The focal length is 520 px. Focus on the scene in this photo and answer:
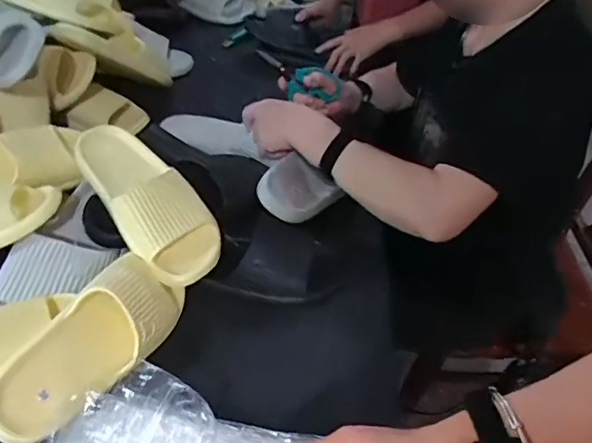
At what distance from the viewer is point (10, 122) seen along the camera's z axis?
78.9 cm

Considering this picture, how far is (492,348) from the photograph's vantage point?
1.033m

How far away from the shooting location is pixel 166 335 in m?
0.612

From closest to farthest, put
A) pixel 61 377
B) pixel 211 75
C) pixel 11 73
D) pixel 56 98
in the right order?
pixel 61 377 → pixel 11 73 → pixel 56 98 → pixel 211 75

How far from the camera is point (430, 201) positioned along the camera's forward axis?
2.151 ft

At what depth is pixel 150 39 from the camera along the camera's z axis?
1.162 metres

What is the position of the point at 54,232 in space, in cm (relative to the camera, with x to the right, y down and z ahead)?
(-30.5, 1.4, 65.3)

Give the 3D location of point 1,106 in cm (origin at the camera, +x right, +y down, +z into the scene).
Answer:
(-44.2, -17.3, 77.5)

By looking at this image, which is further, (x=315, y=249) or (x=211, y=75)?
(x=211, y=75)

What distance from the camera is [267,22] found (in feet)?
3.907

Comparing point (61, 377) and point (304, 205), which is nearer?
point (61, 377)

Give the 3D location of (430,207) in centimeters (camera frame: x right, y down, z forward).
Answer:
(17.1, -1.8, 65.6)

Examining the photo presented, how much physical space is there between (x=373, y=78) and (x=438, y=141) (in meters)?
0.308

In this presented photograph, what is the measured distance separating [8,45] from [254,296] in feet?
1.743

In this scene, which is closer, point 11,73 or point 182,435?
point 182,435

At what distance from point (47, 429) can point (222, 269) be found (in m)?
0.250

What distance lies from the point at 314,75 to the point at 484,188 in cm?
37.2

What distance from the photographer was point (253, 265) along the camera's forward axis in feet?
2.115

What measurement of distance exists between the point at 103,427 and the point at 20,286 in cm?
21.2

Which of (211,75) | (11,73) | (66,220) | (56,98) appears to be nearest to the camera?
(66,220)

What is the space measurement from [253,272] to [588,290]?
2.817 ft

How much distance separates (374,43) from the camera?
1.120m

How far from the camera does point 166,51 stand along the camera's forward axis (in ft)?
3.860
